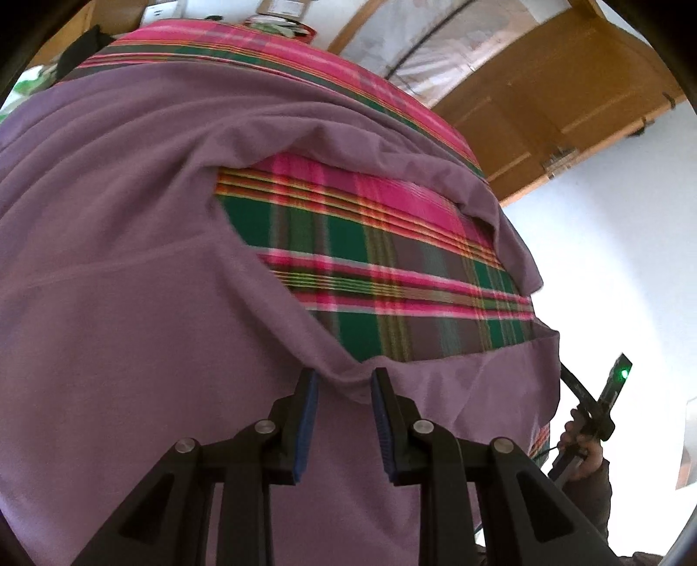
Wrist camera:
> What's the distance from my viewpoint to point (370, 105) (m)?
About 0.319m
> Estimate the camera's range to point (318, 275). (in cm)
About 17.9cm
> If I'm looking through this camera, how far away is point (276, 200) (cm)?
About 17.8cm
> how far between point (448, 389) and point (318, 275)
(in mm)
About 125mm
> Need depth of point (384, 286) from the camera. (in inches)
About 8.2in
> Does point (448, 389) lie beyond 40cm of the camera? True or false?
False
